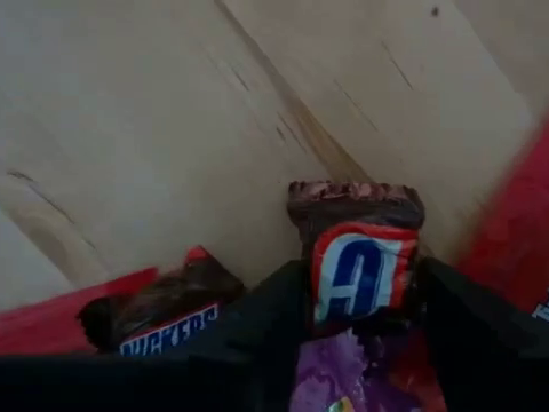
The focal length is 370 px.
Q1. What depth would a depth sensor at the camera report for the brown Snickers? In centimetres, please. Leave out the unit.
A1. 10.6

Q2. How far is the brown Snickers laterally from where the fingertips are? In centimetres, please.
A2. left by 5.7

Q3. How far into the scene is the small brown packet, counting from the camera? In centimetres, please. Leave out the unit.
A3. 9.3

